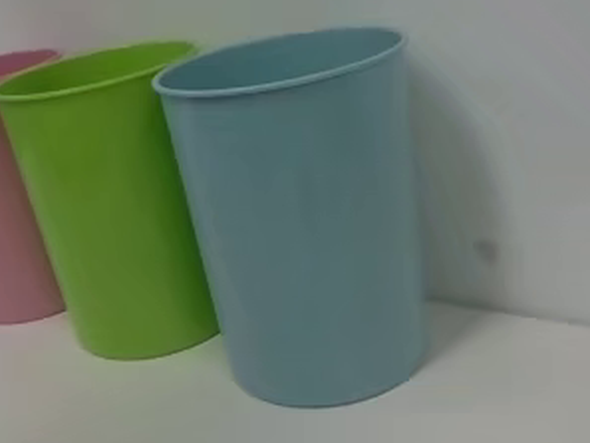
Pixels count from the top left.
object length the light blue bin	0.265 metres
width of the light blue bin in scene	0.143 metres
